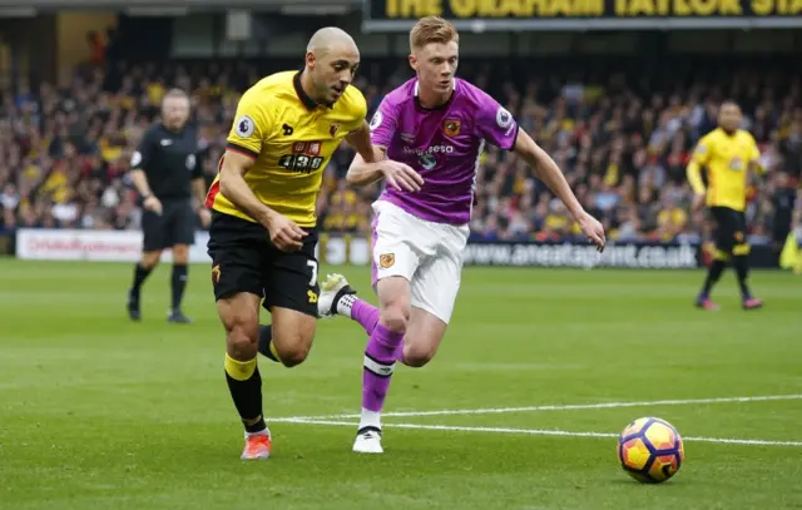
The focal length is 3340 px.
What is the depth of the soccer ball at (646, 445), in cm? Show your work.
Edge pixels: (617, 450), (684, 450)
True size ≈ 30.1 cm
Apparent size = 684 − 617 = 67 px
Distance from the camera = focal length × true size ÷ apparent size = 3340 × 30.1 ÷ 67 = 1500.5 cm
